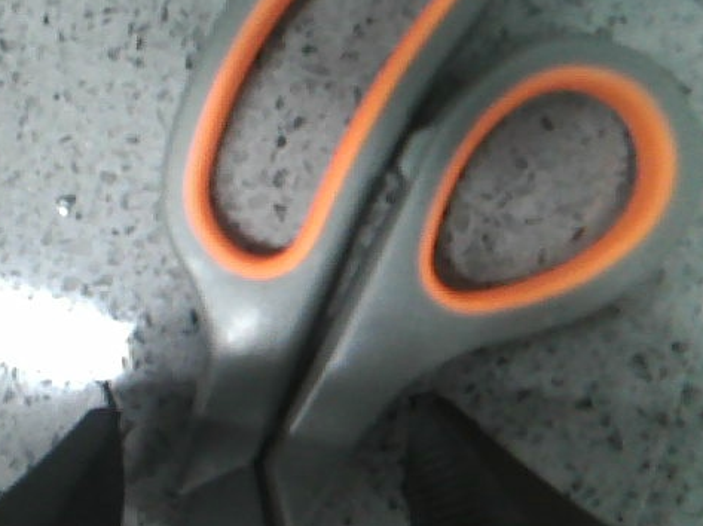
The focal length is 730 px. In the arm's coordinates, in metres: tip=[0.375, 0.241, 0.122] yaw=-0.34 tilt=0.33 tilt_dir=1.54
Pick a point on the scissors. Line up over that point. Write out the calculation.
Scissors: at (284, 410)
Spot straight below the gripper: (276, 455)
Gap right in the picture: about 0.001 m
Gap up in the picture: about 0.008 m
Picture right, in the arm's axes = (cos(yaw), sin(yaw)) = (cos(-0.34), sin(-0.34)) = (0.943, -0.333)
Picture up, in the arm's axes = (-sin(yaw), cos(yaw)) = (0.333, 0.943)
Move = gap right * picture right + gap up * picture up = 0.001 * (0.943, -0.333) + 0.008 * (0.333, 0.943) = (0.004, 0.007) m
Goal = tip + move = (0.375, 0.241) + (0.004, 0.007) = (0.379, 0.248) m
Length of the move = sqrt(0.004^2 + 0.007^2) = 0.008 m
Lined up before moving (within 0.02 m)? 0.008 < 0.02, so yes
